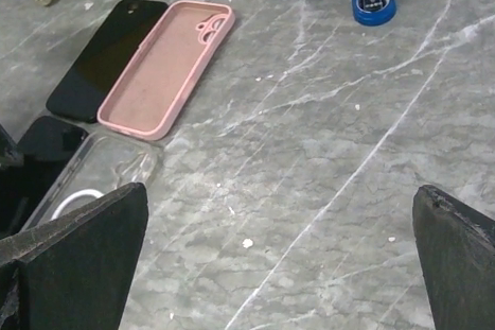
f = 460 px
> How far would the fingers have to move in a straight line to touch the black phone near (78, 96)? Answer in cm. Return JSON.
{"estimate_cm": 35.3}
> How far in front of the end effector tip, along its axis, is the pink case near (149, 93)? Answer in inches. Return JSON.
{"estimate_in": 8.5}
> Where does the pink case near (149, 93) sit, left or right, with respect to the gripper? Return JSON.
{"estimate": "left"}
